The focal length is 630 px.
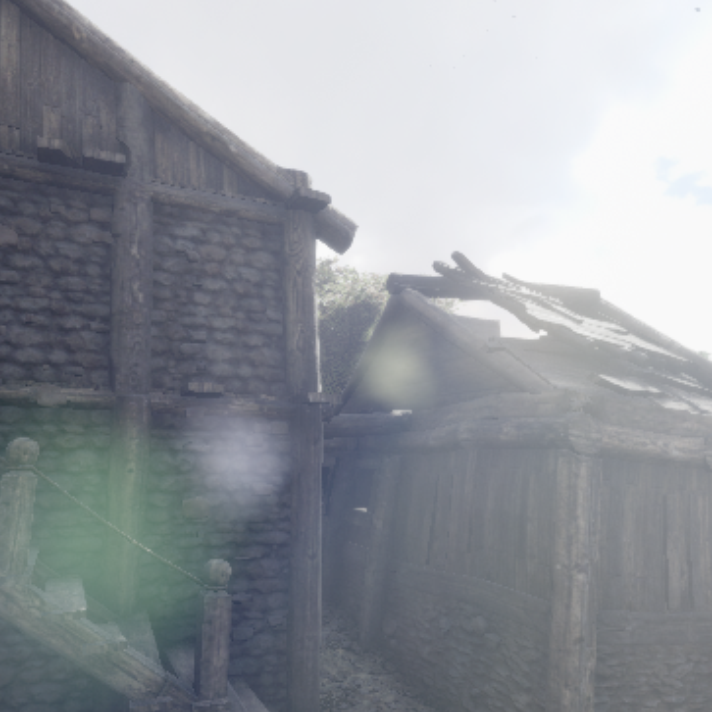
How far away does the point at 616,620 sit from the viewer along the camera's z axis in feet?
26.8

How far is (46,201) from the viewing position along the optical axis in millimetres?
8097

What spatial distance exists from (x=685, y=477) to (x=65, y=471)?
859 centimetres

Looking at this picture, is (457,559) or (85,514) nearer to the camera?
(85,514)

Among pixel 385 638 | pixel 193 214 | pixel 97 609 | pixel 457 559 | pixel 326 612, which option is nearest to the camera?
pixel 97 609

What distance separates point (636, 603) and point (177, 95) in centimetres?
942

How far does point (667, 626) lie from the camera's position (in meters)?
8.52

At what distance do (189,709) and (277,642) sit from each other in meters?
2.85

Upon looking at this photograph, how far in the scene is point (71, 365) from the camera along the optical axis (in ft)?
25.7

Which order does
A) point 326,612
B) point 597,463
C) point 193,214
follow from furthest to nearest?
point 326,612
point 193,214
point 597,463

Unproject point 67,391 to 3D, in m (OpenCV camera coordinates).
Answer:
(-3.62, 0.46, 7.68)

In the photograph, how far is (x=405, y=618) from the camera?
435 inches

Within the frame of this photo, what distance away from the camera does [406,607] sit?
11064 millimetres

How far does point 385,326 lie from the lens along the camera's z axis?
13628mm

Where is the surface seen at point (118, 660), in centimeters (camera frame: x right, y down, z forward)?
(-221, 283, 552)

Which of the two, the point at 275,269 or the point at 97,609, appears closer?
the point at 97,609

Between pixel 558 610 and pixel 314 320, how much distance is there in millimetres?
5109

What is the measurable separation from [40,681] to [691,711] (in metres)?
8.57

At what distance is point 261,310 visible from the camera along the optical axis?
9.13 m

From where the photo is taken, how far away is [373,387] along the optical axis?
1433 centimetres

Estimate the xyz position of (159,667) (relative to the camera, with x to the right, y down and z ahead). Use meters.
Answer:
(-1.94, 3.09, 5.88)

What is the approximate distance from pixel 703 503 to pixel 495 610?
3455mm

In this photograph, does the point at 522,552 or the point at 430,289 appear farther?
the point at 430,289
